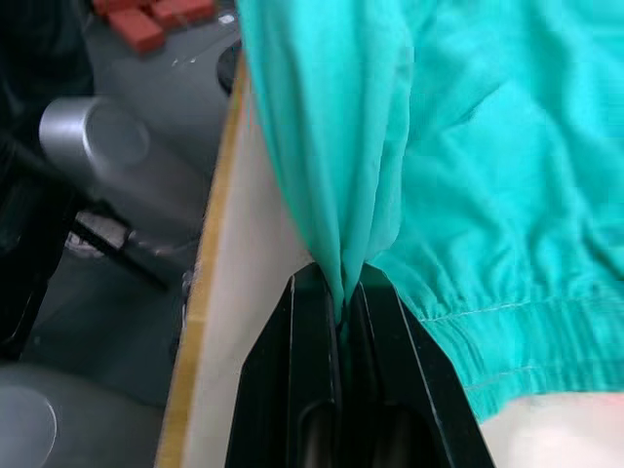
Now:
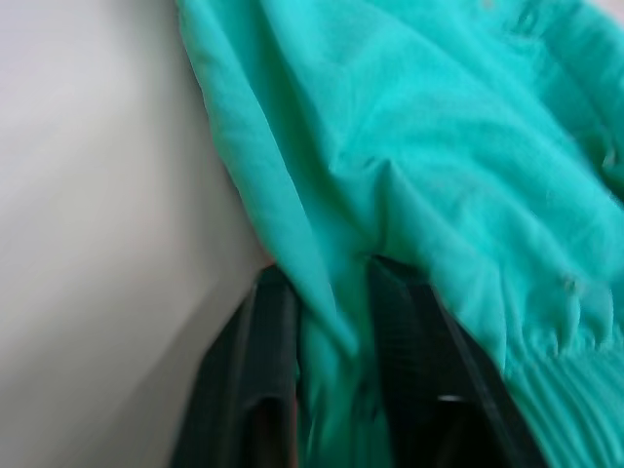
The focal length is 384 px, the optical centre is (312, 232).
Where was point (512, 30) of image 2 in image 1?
out of view
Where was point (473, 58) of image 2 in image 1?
out of view
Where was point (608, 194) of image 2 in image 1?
out of view
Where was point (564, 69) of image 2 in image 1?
out of view
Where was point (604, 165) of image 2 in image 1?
out of view
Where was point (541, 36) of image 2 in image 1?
out of view
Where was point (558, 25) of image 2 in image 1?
out of view
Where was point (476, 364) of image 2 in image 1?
on the gripper
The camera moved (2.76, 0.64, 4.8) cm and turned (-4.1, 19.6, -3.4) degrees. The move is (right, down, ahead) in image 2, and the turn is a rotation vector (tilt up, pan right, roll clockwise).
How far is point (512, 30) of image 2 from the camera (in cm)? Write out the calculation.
Match in image 1: out of view, so can't triangulate
Depth by eye ≈ 16.4 cm
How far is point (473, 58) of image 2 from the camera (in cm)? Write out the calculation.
Match in image 1: out of view, so can't triangulate
Depth by eye ≈ 14.1 cm
